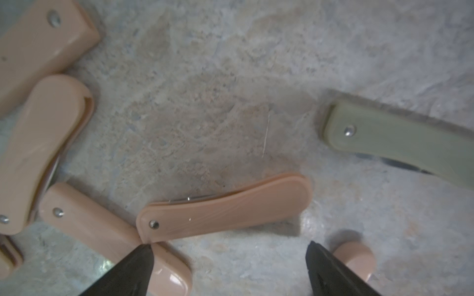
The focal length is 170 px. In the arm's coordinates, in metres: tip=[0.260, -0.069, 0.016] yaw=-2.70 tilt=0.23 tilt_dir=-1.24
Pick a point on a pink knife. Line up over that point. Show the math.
Pink knife: pixel (222, 212)
Where the gripper would land: (230, 239)
Error right in the image ≈ -0.005 m
Error up in the image ≈ 0.020 m
Image right, in the arm's axes = (cos(yaw), sin(yaw)) = (cos(-2.70), sin(-2.70)) = (-0.904, -0.427)
Image up, in the arm's axes = (-sin(yaw), cos(yaw)) = (0.427, -0.904)
Move = error right · image right + error up · image up = -0.005 · (-0.904, -0.427) + 0.020 · (0.427, -0.904) = (0.013, -0.016) m
Target = tip + move = (0.260, -0.069) + (0.013, -0.016) = (0.273, -0.085) m
Length of the move = √(0.013² + (-0.016)²) = 0.021 m
Lined up to begin with (within 0.02 m)? 0.021 ≥ 0.02, so no
